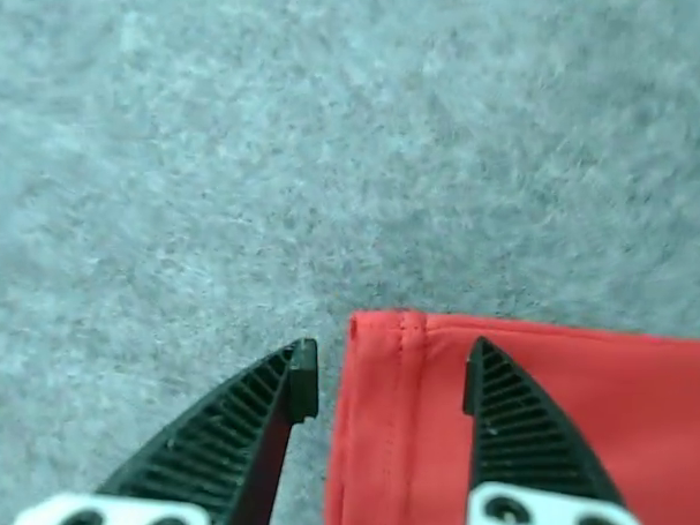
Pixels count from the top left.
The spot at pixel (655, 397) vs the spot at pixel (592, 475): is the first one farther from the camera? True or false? true
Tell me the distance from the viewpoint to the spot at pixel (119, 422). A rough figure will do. The spot at pixel (119, 422) sits about 141 millimeters away.
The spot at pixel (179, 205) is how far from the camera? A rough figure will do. The camera is 130 millimeters from the spot at pixel (179, 205).
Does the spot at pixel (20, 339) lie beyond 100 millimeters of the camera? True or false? true
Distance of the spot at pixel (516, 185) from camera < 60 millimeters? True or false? false
